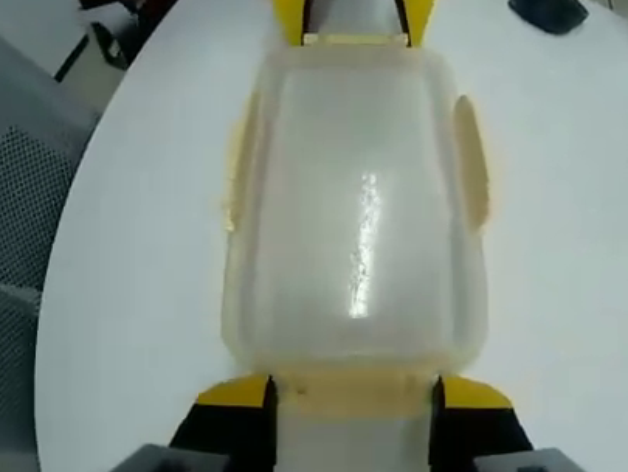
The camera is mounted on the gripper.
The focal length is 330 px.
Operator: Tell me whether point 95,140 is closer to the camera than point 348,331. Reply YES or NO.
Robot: NO
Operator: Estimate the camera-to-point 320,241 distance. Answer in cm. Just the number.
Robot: 15.1
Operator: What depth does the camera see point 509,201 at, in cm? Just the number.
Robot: 14.8
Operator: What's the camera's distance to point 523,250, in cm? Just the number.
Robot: 13.9
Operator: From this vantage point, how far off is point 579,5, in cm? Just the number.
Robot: 16.1
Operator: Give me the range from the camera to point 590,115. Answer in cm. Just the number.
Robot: 15.8
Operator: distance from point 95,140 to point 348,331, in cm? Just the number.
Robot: 21.1
